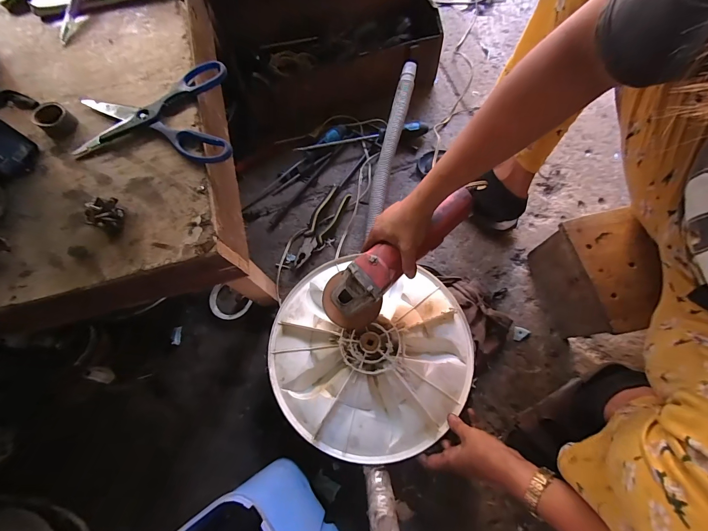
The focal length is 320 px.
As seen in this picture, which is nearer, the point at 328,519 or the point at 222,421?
the point at 328,519

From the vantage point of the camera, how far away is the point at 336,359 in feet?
1.743

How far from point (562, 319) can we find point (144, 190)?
25.98 inches

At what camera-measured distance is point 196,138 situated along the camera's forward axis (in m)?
0.367

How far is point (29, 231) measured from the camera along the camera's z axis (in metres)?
0.341

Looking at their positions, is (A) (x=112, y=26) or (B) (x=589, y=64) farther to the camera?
(A) (x=112, y=26)

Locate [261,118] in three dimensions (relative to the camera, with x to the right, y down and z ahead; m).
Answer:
(-0.210, -0.336, 0.735)

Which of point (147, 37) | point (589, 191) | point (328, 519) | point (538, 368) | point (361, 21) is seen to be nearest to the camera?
point (147, 37)

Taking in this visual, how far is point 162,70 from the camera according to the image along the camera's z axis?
41.2 cm

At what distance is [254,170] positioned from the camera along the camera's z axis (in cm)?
73.9

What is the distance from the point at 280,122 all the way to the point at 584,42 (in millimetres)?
618

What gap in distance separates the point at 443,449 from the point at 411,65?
0.734 m

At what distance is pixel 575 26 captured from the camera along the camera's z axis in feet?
0.930

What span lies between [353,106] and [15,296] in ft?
2.259

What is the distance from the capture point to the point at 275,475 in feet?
1.449

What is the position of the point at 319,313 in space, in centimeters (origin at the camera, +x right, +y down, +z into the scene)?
(-6.2, 8.5, 56.7)

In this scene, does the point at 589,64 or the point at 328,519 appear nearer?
the point at 589,64

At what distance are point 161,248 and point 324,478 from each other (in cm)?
44.6

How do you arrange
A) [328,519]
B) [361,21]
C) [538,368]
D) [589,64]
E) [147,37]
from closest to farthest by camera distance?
[589,64], [147,37], [328,519], [538,368], [361,21]

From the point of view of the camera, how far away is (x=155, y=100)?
39.3 cm

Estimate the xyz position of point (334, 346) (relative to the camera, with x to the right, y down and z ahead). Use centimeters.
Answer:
(-3.2, 13.1, 52.0)

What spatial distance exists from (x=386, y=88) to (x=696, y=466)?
790 mm

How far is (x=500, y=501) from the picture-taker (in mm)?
508
